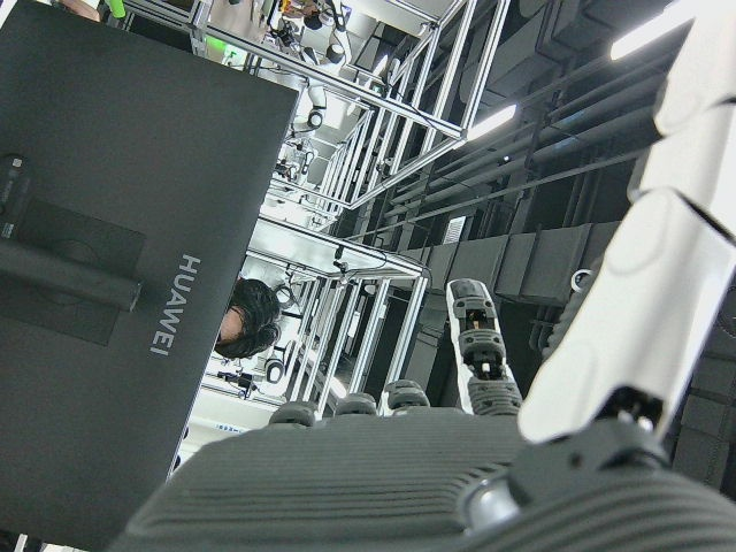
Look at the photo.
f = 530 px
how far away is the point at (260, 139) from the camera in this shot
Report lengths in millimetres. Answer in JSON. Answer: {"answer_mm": 583}
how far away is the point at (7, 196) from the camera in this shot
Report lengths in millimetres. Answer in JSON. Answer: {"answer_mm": 538}
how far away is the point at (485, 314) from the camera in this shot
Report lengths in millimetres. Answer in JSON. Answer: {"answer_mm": 304}
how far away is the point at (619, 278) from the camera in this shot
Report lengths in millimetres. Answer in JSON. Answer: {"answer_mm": 95}
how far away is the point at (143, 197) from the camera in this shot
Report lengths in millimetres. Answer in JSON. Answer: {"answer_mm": 555}
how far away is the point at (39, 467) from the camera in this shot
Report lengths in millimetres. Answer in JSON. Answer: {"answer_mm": 526}
